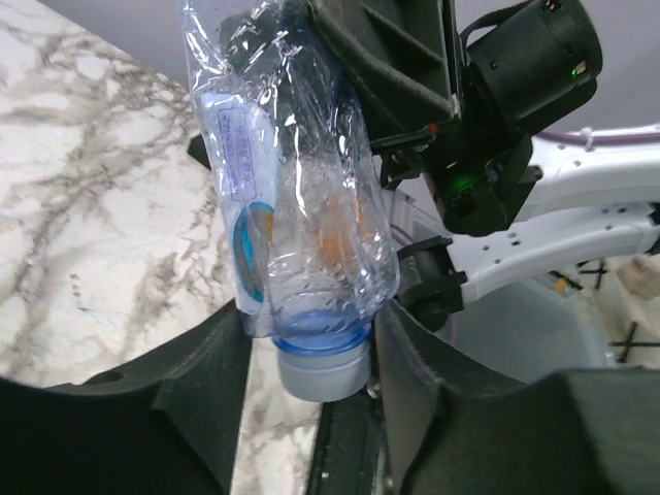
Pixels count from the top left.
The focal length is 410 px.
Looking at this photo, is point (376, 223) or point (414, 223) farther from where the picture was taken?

point (414, 223)

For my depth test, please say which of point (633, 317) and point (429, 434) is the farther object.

point (633, 317)

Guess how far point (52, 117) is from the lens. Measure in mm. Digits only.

467

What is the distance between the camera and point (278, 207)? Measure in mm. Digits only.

110

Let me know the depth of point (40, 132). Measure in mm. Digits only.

447

